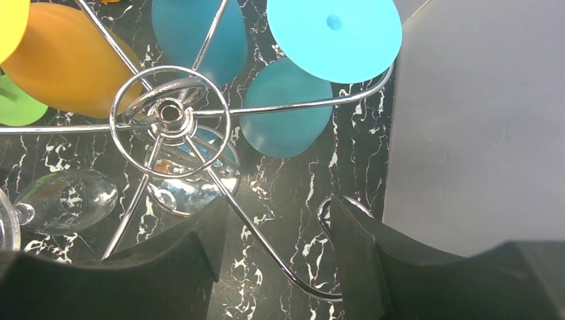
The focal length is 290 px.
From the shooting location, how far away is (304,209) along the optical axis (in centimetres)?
49.3

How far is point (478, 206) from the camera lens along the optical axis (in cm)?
34.0

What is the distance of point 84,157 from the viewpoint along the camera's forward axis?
16.24 inches

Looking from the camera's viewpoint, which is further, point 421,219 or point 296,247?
point 296,247

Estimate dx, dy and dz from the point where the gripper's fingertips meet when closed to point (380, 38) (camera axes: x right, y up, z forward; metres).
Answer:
(0.059, 0.082, 0.000)

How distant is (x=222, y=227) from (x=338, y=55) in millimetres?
100

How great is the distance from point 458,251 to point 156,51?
1.709ft

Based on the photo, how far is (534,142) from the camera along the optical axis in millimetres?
291

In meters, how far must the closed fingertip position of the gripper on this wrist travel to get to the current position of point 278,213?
0.34

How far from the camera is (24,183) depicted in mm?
390

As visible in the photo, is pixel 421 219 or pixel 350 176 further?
pixel 350 176

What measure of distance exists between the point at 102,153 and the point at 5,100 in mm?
136

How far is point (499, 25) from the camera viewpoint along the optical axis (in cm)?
36.2

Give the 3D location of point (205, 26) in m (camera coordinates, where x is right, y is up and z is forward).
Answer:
(-0.055, 0.097, 0.204)

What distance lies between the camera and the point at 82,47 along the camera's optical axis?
0.20m

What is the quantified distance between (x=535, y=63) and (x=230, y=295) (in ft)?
1.61

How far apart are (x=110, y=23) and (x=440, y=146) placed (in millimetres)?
531

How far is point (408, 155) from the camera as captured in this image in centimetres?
49.2

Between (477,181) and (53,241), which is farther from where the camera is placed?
(53,241)

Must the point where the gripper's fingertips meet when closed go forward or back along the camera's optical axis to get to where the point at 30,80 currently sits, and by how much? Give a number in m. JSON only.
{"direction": "forward", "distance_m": 0.034}

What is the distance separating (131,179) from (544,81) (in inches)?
20.58

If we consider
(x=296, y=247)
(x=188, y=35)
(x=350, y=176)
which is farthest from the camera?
(x=350, y=176)

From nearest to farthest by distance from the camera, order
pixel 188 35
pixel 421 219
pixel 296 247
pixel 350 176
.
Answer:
pixel 188 35
pixel 421 219
pixel 296 247
pixel 350 176

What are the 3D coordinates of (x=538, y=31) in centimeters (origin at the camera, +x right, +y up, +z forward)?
(28.1, 14.4, 31.4)

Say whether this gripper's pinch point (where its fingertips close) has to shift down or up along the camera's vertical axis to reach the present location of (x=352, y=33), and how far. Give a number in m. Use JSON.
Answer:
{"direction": "up", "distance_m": 0.084}

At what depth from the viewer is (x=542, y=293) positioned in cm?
3.2

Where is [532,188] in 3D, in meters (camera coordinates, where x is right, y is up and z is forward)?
(0.251, -0.025, 0.287)
